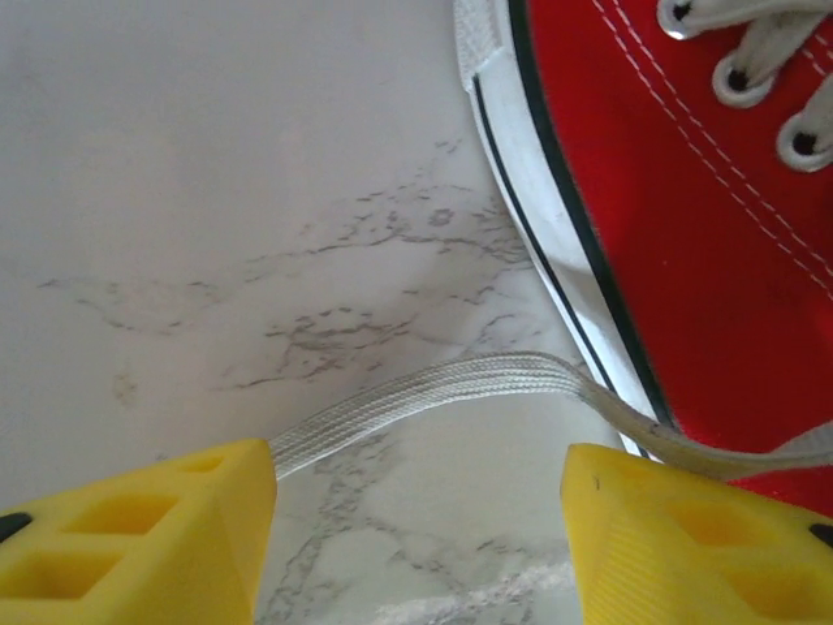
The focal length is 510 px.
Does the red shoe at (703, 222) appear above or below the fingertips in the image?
Above

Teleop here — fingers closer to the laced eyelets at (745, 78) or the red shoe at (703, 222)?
The red shoe

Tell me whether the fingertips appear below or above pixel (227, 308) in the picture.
Below

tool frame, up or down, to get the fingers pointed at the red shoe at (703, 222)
Up

